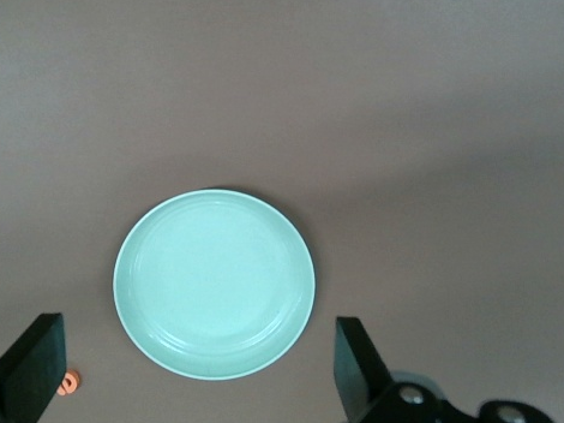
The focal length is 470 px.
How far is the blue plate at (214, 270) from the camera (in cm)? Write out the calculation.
Actual span ≈ 19.6 cm
Opposite edges: (114, 284), (313, 284)
Span in pixels = 313 - 114 = 199 px
Depth = focal length * actual span / span in pixels = 470 * 19.6 / 199 = 46.3 cm
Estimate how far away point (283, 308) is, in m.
0.47
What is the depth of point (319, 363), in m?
0.49
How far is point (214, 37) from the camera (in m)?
0.44
